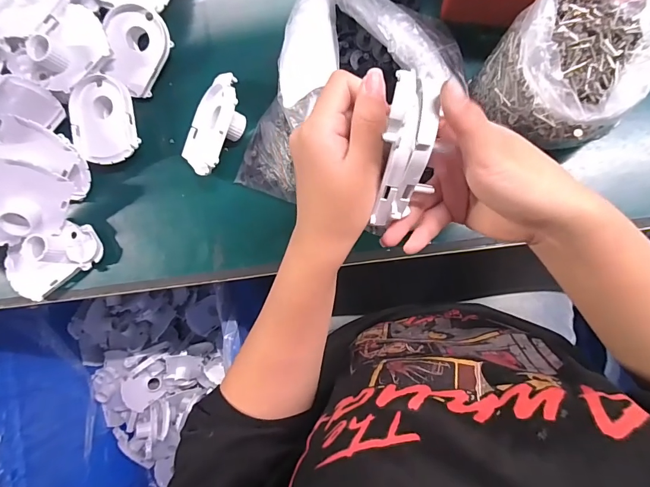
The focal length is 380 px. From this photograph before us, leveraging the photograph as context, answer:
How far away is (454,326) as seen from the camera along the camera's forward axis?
0.385 metres

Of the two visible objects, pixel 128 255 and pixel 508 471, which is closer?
pixel 508 471

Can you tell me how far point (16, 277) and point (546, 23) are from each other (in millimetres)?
517

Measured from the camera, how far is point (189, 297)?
2.497ft

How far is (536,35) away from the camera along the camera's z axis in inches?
9.82

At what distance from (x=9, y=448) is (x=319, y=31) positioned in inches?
28.36

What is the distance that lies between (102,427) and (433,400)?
758mm

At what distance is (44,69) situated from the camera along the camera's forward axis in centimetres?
37.0

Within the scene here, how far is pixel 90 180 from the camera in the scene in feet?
1.298

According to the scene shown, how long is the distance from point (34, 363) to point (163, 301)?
0.221m

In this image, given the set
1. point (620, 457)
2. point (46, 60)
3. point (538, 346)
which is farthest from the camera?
point (46, 60)

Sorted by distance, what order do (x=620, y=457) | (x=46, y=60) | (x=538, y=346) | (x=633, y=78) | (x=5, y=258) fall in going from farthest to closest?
(x=5, y=258), (x=46, y=60), (x=538, y=346), (x=633, y=78), (x=620, y=457)

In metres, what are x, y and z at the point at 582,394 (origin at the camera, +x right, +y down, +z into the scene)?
(0.145, 0.085, 0.212)

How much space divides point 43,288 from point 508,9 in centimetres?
50.9

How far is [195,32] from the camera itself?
407mm

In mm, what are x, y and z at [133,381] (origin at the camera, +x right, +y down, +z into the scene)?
(-368, 265, 726)

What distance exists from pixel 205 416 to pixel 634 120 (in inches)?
17.65

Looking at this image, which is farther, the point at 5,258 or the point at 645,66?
the point at 5,258

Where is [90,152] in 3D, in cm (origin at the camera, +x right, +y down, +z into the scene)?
(-23.9, -9.3, 38.6)

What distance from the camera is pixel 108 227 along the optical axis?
0.405 metres

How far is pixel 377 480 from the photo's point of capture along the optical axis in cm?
18.5

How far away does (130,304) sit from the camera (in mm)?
733

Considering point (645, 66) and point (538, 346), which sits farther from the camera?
point (538, 346)
